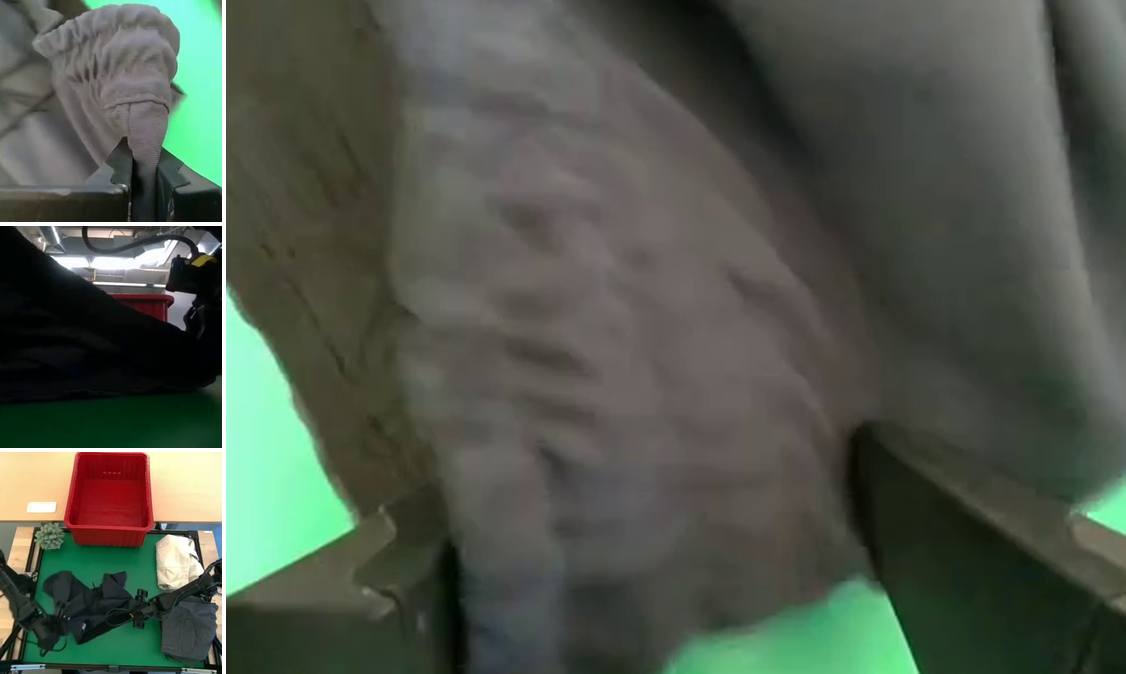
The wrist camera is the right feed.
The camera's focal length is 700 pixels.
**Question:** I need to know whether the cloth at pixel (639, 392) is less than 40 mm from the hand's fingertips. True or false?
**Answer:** true

